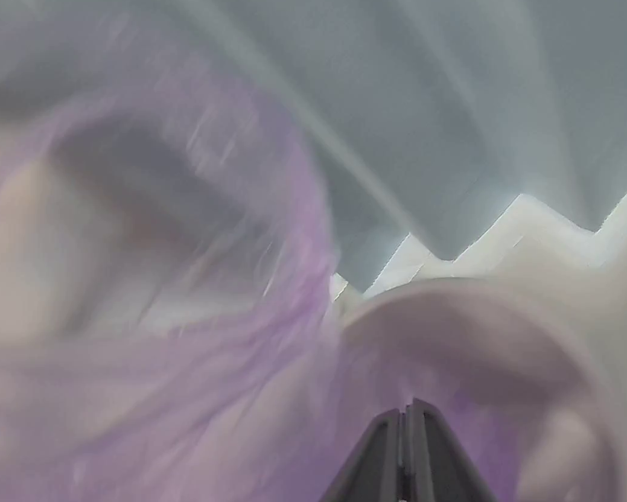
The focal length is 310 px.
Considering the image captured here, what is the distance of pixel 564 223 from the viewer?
323 millimetres

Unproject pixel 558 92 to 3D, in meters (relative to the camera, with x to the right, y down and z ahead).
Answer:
(0.200, -0.142, 0.194)

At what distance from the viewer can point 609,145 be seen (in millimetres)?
224

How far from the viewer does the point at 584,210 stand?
265 mm

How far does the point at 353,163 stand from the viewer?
1.179 feet

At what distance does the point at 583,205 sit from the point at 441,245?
8.37 inches

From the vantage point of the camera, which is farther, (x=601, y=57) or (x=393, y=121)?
(x=393, y=121)

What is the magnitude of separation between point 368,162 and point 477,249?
0.218 metres

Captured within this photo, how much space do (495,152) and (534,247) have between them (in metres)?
0.148

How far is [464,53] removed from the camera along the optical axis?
264 millimetres

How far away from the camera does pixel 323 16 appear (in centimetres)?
27.8

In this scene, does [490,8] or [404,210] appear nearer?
[490,8]

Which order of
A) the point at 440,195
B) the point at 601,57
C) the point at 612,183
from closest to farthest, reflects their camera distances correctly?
the point at 601,57 → the point at 612,183 → the point at 440,195

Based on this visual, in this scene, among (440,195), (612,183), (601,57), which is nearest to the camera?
(601,57)

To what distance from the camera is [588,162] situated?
0.758 feet

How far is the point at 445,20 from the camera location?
0.808ft

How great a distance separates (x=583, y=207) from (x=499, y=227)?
154 mm

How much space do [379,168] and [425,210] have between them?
93mm

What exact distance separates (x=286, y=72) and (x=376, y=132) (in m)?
0.120

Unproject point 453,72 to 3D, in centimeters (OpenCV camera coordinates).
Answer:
(14.9, -21.0, 30.4)

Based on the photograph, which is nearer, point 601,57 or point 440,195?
point 601,57

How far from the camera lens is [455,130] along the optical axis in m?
0.346

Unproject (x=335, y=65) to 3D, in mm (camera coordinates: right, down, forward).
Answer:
(14, -196, 305)
